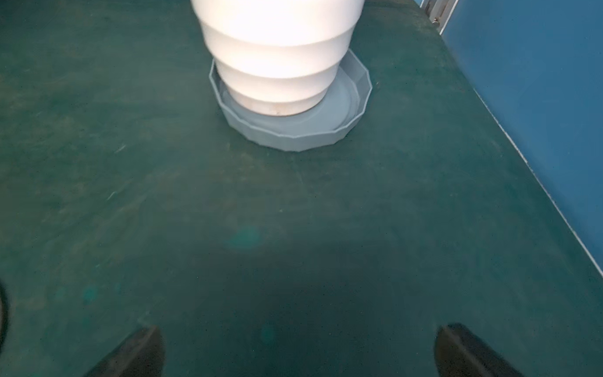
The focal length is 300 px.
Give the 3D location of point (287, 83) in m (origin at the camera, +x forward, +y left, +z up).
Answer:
(0.203, 0.010, 0.068)

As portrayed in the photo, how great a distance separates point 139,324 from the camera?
0.16 meters

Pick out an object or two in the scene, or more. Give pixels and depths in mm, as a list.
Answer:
- grey saucer [295, 132]: 237 mm

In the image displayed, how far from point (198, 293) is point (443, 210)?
18.4 centimetres

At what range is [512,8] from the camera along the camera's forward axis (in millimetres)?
347

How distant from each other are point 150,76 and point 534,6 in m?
0.40

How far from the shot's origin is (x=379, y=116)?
0.925 ft

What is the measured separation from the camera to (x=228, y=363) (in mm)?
153

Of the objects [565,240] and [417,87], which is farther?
[417,87]

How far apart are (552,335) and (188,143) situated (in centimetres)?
27.5

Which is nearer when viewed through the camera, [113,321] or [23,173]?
[113,321]

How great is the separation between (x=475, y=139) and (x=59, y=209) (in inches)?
13.30

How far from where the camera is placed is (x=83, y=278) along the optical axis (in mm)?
164

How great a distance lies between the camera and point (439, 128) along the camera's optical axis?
285 mm

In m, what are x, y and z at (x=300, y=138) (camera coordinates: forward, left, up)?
(0.224, 0.001, 0.036)

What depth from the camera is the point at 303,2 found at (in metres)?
0.16

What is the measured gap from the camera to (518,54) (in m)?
0.34

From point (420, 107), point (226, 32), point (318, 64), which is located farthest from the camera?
point (420, 107)
